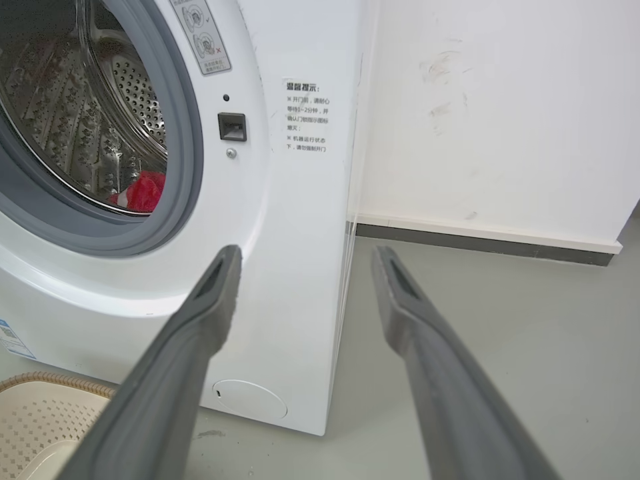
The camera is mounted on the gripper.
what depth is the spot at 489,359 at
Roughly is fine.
65 cm.
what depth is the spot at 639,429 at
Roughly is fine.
54 cm.
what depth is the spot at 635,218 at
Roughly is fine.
110 cm.
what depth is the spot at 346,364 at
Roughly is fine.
64 cm.
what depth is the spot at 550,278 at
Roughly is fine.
85 cm.
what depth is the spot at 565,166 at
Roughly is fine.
78 cm.
